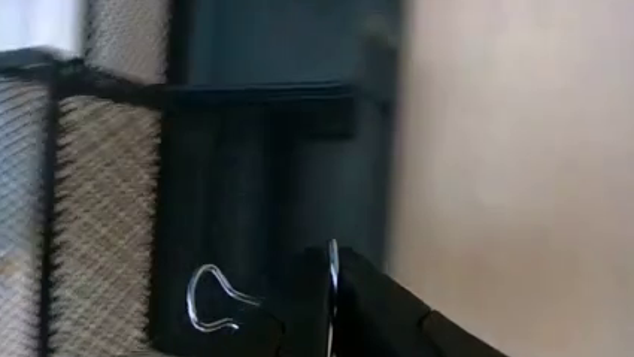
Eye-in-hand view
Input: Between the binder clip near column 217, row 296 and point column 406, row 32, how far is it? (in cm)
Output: approx 12.2cm
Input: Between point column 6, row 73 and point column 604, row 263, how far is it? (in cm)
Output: approx 17.7cm
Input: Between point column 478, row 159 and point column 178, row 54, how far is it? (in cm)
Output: approx 12.9cm
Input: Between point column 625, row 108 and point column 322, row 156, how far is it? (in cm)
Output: approx 9.2cm
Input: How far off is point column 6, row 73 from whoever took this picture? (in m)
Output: About 0.128m from the camera.
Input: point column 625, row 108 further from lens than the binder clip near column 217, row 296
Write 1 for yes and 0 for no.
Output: 0
